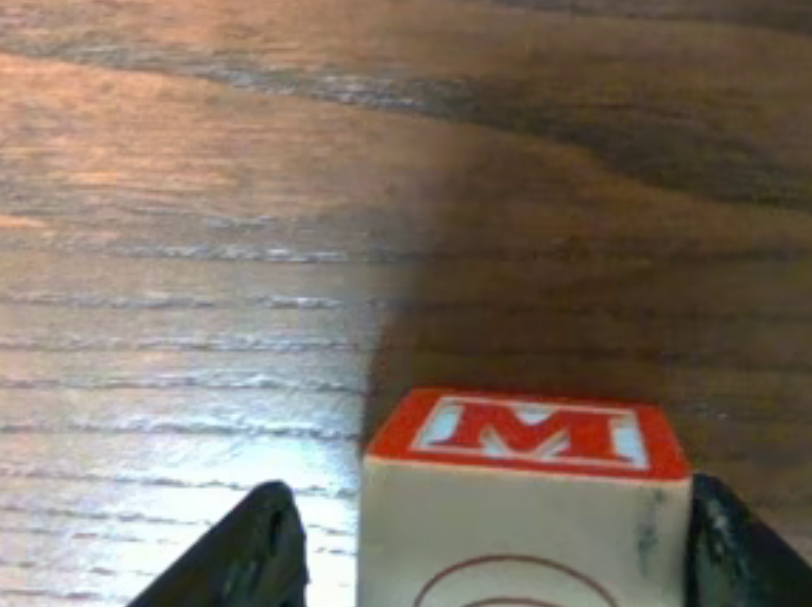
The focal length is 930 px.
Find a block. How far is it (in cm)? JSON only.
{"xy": [520, 486], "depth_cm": 8.4}
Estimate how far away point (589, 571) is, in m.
0.08
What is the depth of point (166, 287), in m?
0.12
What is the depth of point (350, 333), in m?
0.12
